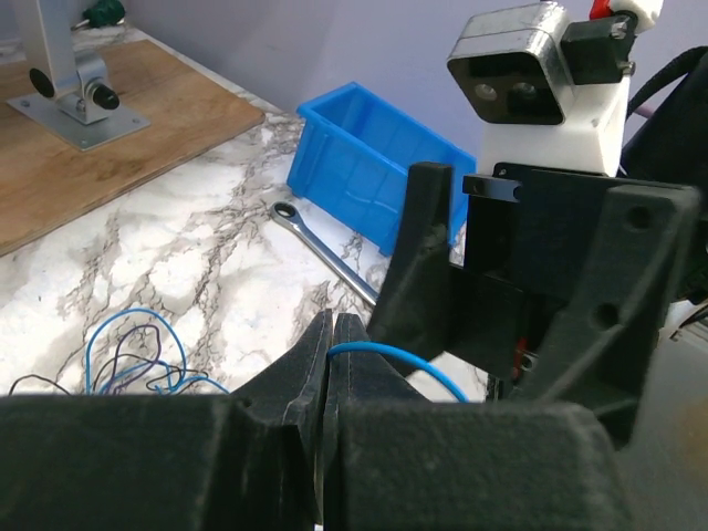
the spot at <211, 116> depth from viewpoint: 588 mm
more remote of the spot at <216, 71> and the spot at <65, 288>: the spot at <216, 71>
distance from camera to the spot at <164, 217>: 450 mm
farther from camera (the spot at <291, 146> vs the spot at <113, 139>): the spot at <291, 146>
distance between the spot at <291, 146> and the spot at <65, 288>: 375 mm
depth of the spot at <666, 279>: 129 mm
